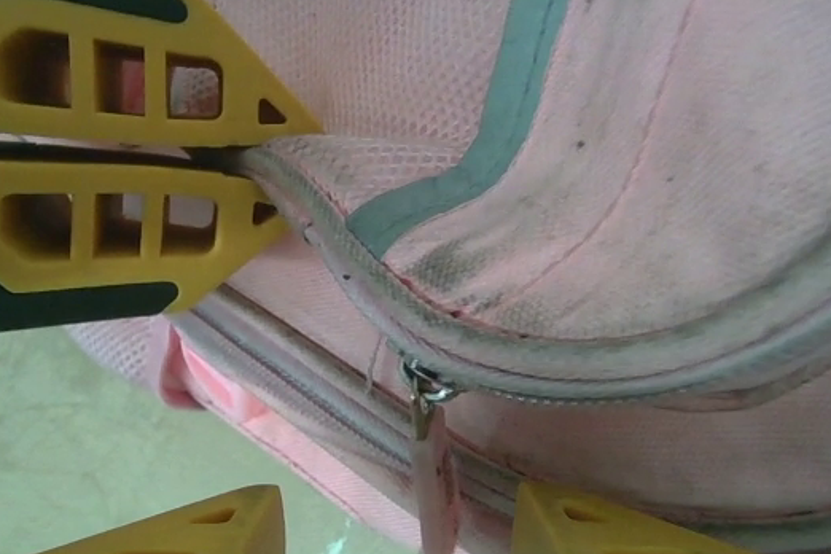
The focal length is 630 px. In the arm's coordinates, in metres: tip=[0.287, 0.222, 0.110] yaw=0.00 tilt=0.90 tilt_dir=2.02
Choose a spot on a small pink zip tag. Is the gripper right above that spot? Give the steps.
Small pink zip tag: at (435, 491)
Spot straight below the gripper: (443, 511)
Offset right in the picture ≈ -0.001 m
Offset up in the picture ≈ 0.003 m
Picture right, in the arm's axes = (cos(yaw), sin(yaw)) = (cos(0.00), sin(0.00)) = (1.000, 0.000)
Picture up, in the arm's axes = (-sin(yaw), cos(yaw)) = (0.000, 1.000)
Move = offset right · picture right + offset up · picture up = -0.001 · (1.000, 0.000) + 0.003 · (0.000, 1.000) = (-0.001, 0.003) m
Target = tip + move = (0.287, 0.222) + (-0.001, 0.003) = (0.286, 0.225) m
Length of the move = √((-0.001)² + 0.003²) = 0.003 m
Lined up (within 0.02 m)? 0.003 < 0.02, so yes
